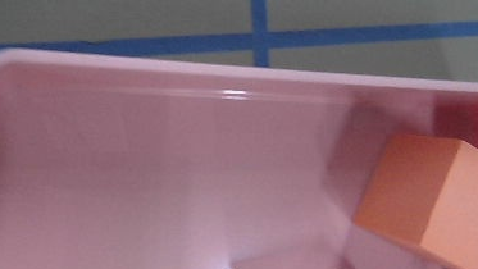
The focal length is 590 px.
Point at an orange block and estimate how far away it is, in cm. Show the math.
Position in the image: (438, 195)
Opposite edges: (421, 253), (471, 146)
Apparent size = √((471 - 421)² + (253 - 146)²) = 118 px
True size ≈ 6.5 cm
Depth = focal length · true size / apparent size = 590 · 6.5 / 118 = 32.5 cm
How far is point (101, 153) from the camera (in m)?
0.316
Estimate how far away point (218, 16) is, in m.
0.332
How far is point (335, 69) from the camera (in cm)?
36.1
